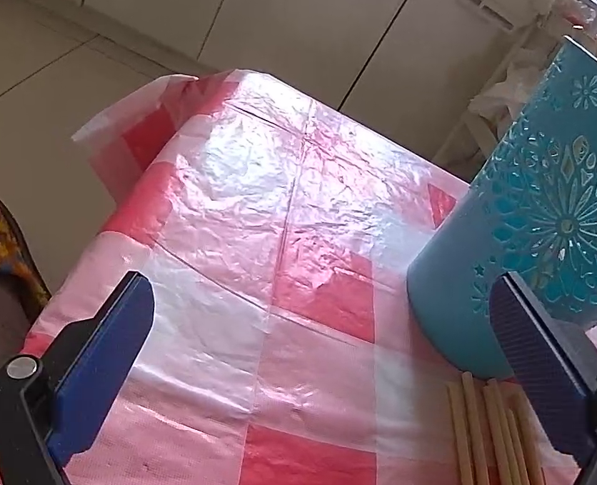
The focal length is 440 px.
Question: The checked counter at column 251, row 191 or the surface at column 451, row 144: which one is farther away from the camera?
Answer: It would be the surface at column 451, row 144.

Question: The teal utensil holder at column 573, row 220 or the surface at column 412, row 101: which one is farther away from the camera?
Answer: It would be the surface at column 412, row 101.

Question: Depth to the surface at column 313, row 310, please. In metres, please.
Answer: I'd estimate 0.203 metres.

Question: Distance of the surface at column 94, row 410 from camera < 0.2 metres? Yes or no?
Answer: Yes

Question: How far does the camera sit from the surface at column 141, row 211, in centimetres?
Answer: Around 18.8 centimetres.

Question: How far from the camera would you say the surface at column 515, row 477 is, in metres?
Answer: Roughly 0.180 metres.

